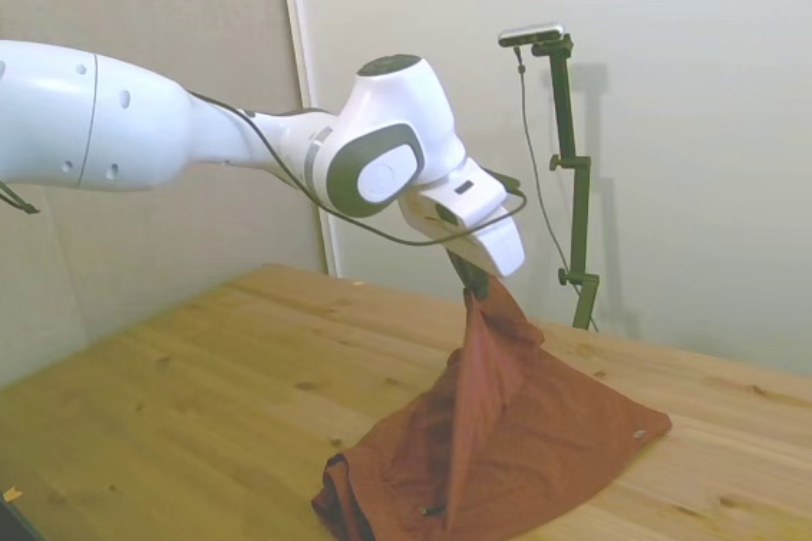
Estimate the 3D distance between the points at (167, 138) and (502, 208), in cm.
35.0
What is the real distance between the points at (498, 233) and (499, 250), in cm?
1.9
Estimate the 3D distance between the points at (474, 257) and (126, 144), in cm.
40.0
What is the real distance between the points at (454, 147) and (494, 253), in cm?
12.0
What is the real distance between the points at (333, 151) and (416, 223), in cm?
23.9
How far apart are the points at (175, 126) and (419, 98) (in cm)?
24.1
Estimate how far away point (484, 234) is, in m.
0.597
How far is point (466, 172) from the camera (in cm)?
62.4
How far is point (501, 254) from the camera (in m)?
0.605
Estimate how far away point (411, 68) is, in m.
0.563
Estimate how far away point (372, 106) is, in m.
0.561
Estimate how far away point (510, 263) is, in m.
0.613
